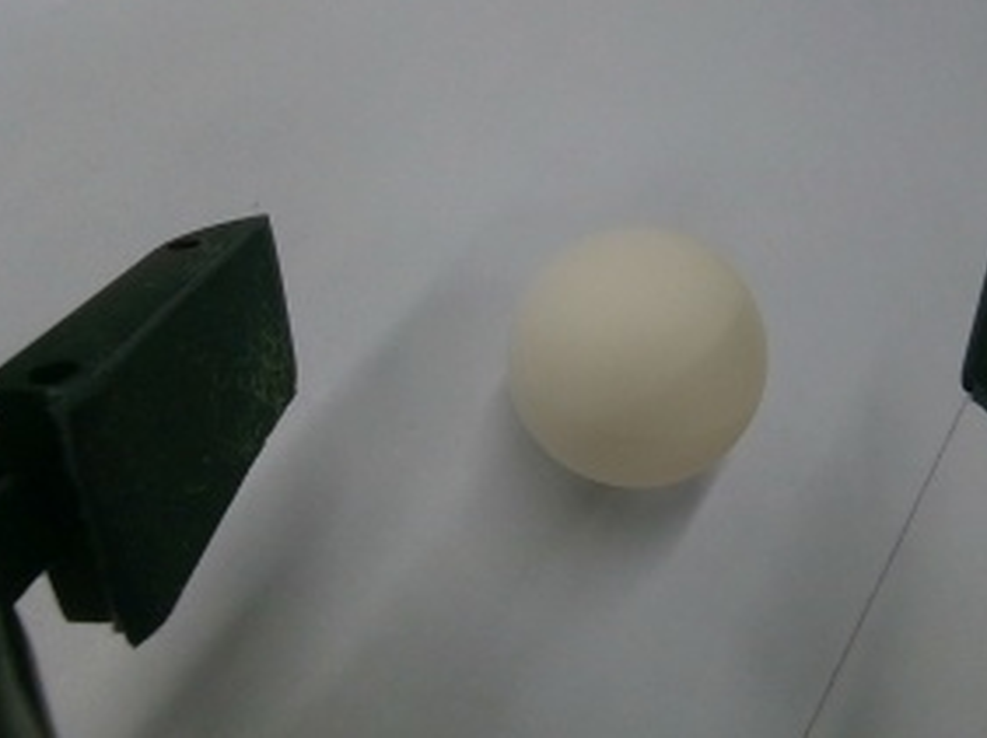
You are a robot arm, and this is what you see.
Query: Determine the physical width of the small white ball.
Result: 3.7 cm
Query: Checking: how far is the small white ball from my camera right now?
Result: 10.0 cm
